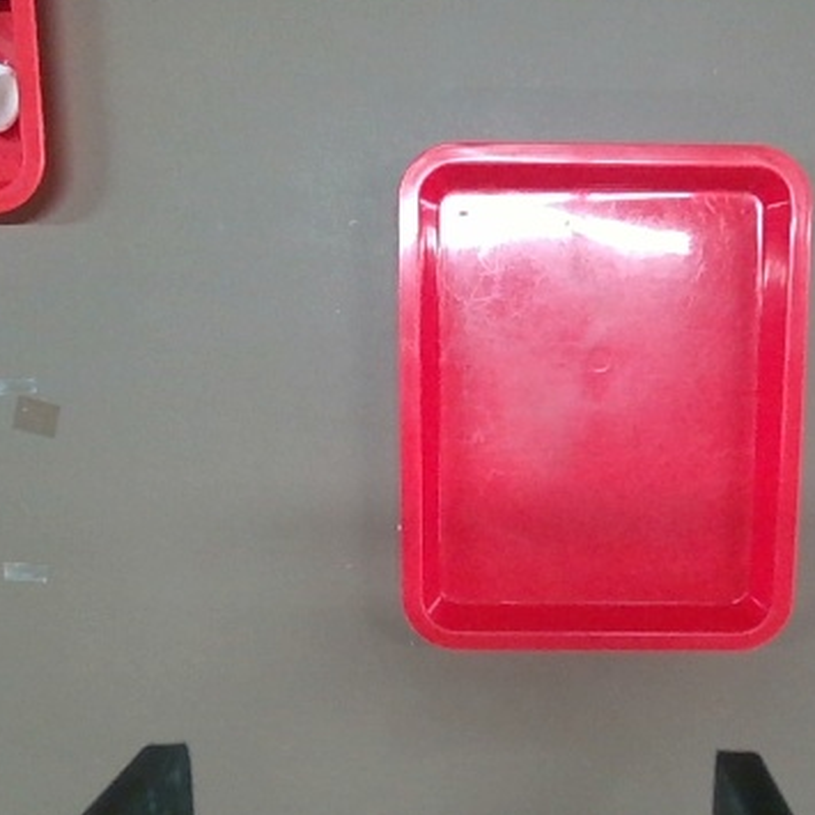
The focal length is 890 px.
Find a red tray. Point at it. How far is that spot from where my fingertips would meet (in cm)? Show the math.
Where the fingertips would meet: pixel (461, 770), depth ≈ 16.4 cm
Red tray: pixel (602, 295), depth ≈ 59.7 cm
Forward = object depth − fingertip depth = 59.7 − 16.4 = 43.3 cm
Right of the fingertips ≈ 6.6 cm
Down from the fingertips ≈ -16.2 cm
Straight-line distance = √(forward² + right² + down²) = √(43.3² + 6.6² + (-16.2)²) = 46.7 cm
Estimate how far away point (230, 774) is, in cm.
64.2
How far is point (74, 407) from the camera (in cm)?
60.8
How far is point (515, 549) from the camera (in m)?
0.620
